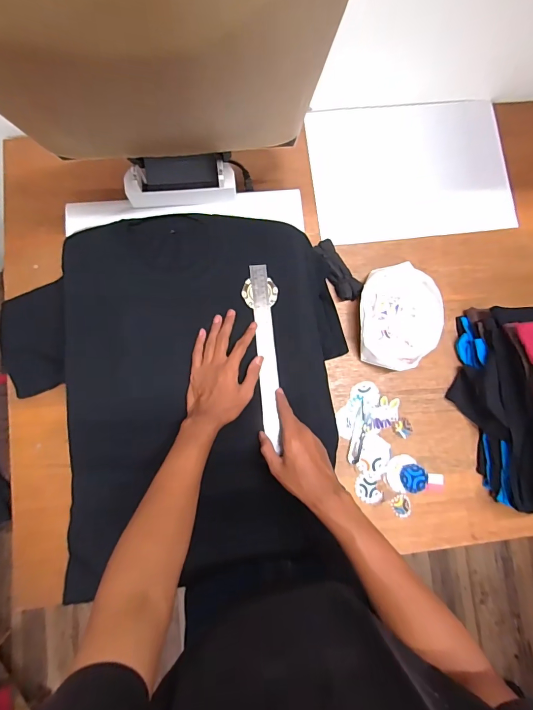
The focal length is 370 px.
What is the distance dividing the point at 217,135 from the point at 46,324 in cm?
48.2

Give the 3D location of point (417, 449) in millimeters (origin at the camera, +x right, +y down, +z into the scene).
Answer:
(294, 184, 712)

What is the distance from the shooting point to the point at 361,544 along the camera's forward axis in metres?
0.458

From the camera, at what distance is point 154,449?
675 millimetres

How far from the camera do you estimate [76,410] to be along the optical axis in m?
0.601

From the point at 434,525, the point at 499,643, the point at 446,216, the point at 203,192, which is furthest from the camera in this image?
the point at 499,643

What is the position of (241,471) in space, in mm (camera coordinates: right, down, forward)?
(-48, 225, 704)

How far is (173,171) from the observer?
0.660 meters

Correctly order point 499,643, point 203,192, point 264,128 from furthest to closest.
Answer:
point 499,643 > point 203,192 > point 264,128

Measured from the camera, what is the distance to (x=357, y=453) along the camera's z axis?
69.9 cm

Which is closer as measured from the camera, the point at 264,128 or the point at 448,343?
the point at 264,128

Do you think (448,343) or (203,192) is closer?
(203,192)

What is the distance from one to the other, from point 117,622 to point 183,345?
18.13 inches

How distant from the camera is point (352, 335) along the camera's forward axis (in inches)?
28.64

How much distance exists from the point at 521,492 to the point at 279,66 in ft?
2.442

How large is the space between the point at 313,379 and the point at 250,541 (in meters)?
0.316

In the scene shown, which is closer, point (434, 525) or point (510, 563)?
point (434, 525)

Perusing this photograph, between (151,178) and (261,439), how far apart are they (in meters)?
0.501

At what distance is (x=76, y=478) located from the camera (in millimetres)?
607

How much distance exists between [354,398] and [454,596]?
1299 millimetres

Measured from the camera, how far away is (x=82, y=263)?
0.603 meters

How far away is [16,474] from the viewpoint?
656 millimetres

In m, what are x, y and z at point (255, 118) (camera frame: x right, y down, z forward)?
(-0.015, -0.345, 0.534)
